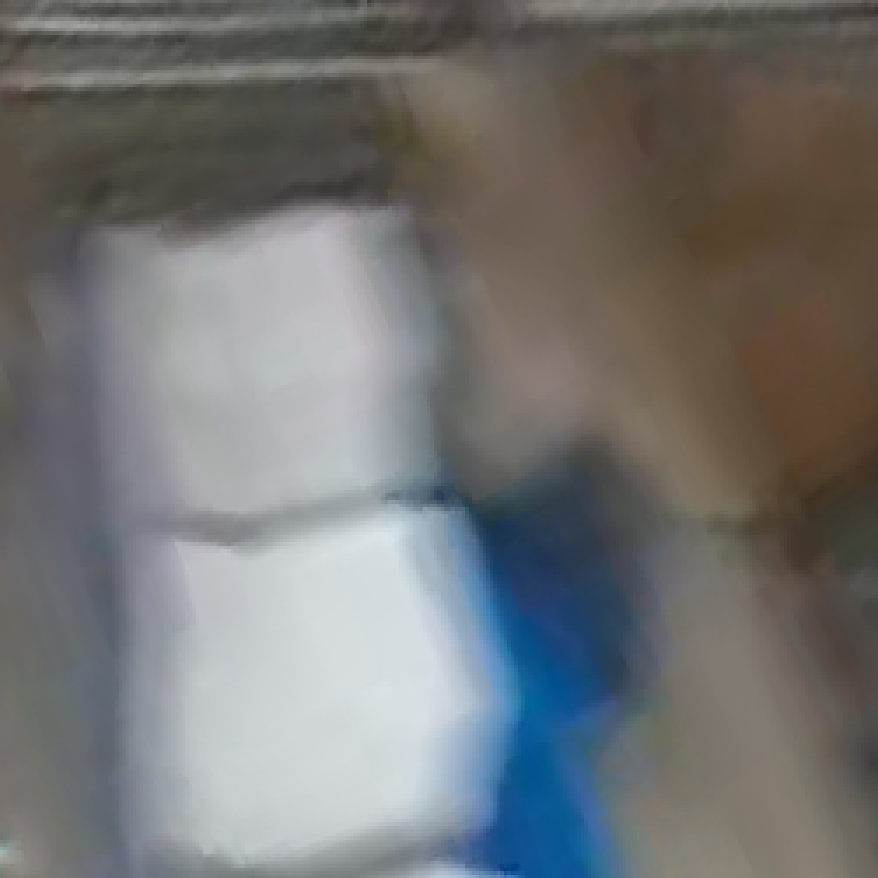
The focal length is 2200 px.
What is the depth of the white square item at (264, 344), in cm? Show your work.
Edge pixels: (102, 362), (437, 362)
True size ≈ 17.9 cm
Apparent size = 437 − 102 = 335 px
Distance = focal length × true size ÷ apparent size = 2200 × 17.9 ÷ 335 = 117.6 cm
